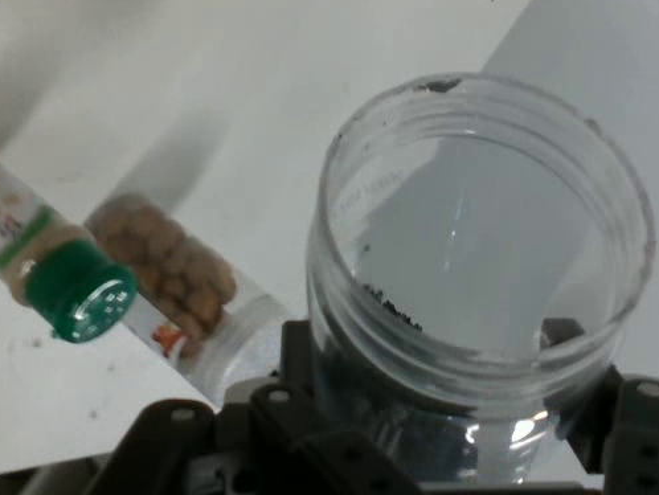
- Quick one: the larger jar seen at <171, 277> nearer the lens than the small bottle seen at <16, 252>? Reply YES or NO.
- NO
